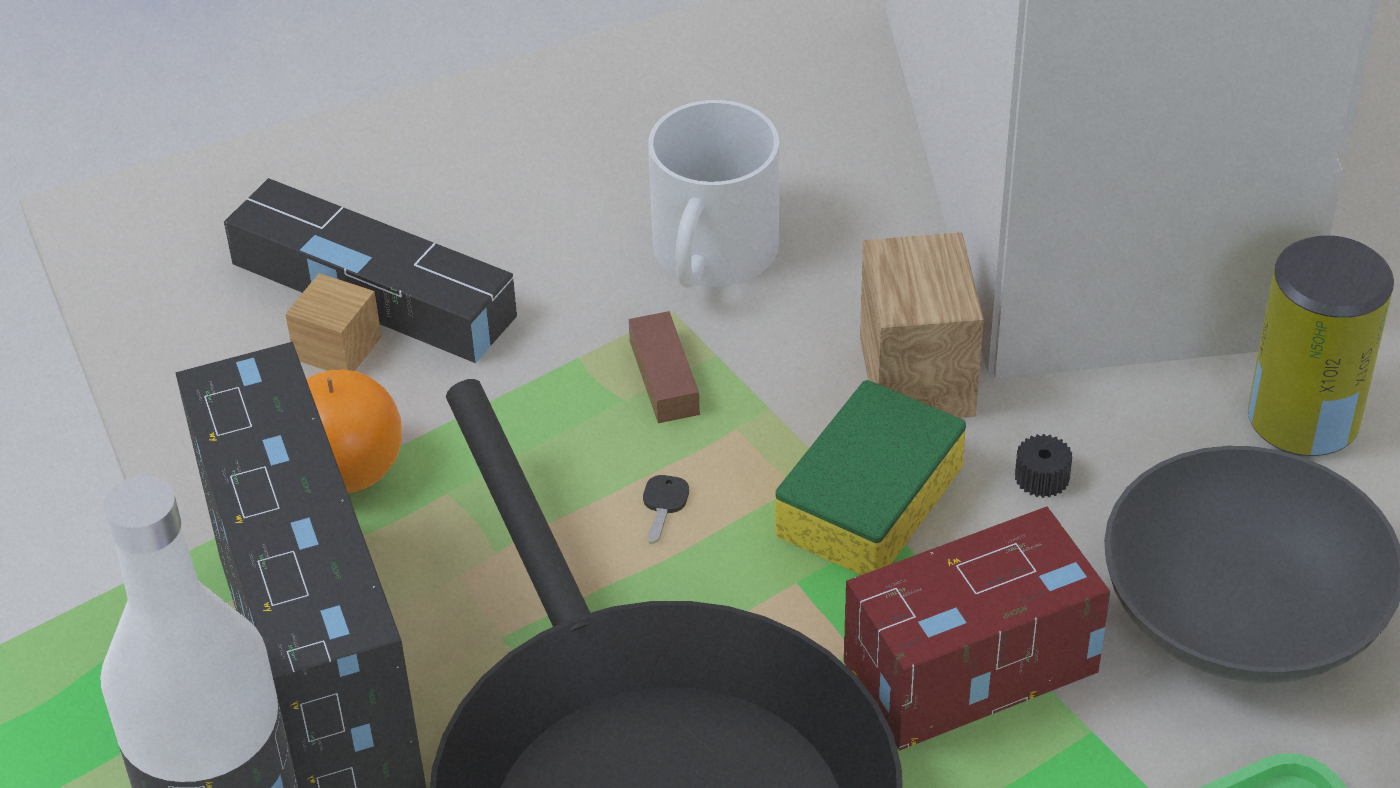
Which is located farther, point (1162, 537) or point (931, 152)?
point (931, 152)

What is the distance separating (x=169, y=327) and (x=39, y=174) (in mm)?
1484

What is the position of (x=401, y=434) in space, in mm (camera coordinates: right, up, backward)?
(-173, -23, -1490)

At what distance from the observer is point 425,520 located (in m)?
1.485

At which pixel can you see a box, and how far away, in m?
(975, 626), 1.332 m

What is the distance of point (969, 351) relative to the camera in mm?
1493

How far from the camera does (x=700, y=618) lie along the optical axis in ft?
4.528

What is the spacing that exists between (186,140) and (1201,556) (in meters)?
1.865

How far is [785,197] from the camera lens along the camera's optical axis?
1675 mm

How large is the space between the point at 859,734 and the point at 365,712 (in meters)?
0.260

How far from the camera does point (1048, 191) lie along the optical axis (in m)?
1.451

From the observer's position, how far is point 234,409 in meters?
1.338

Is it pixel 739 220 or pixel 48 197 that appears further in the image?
pixel 48 197

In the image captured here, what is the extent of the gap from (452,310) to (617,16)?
1.688 m

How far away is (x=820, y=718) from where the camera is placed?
53.50 inches

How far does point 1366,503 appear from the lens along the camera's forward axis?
4.658 feet

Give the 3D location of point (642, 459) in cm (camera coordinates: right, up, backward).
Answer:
(-3.4, -3.9, -151.5)

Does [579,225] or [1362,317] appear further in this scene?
[579,225]
